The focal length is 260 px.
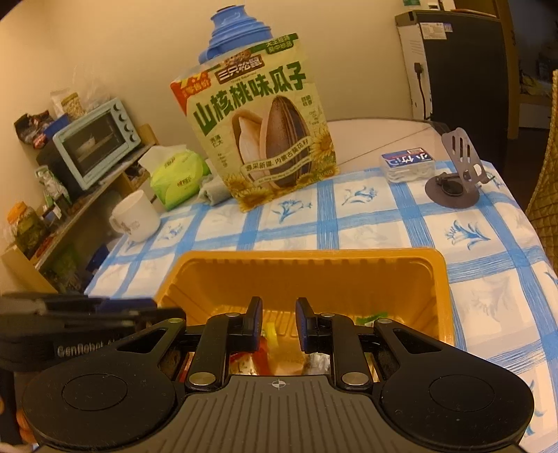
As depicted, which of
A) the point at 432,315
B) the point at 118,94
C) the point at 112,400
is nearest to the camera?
the point at 112,400

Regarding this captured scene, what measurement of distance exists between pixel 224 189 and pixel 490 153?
2.720 feet

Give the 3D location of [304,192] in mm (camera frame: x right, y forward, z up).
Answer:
(43, 432, 81)

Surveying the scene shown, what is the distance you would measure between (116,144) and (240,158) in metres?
1.046

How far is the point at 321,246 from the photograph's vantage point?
32.9 centimetres

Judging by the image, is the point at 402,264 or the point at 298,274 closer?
the point at 402,264

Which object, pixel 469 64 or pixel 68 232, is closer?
pixel 469 64

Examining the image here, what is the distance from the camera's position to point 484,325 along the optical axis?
180 mm

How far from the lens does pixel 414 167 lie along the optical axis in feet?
1.150

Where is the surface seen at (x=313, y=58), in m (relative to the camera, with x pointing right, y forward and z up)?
(0.131, 0.821, 0.706)

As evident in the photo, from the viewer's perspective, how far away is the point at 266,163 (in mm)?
398

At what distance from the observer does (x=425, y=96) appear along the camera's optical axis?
0.616 m

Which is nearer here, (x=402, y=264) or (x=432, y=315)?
(x=432, y=315)

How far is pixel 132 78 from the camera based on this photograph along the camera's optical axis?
3.078ft

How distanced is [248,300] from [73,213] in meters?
0.921

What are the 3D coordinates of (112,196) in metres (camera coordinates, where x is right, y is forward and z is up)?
(-0.799, 1.054, 0.215)

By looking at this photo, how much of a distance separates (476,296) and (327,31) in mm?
991

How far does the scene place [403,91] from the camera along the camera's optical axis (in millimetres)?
833

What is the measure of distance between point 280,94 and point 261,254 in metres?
0.240

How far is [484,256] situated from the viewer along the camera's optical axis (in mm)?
229

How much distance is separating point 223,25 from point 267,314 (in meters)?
0.477

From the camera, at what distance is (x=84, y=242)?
3.581ft

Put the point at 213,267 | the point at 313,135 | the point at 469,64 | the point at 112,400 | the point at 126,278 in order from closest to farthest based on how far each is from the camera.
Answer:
the point at 112,400 < the point at 213,267 < the point at 313,135 < the point at 126,278 < the point at 469,64
